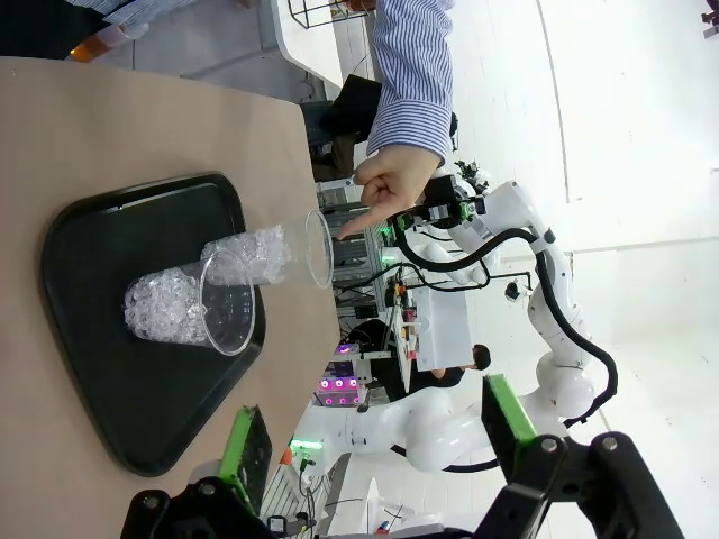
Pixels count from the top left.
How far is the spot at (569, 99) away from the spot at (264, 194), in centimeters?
394.3 cm

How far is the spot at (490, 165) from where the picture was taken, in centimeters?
387.3 cm

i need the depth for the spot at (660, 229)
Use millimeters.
3574 mm

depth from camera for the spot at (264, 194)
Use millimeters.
656 mm

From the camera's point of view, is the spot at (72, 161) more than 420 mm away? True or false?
false

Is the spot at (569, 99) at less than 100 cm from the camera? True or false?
false

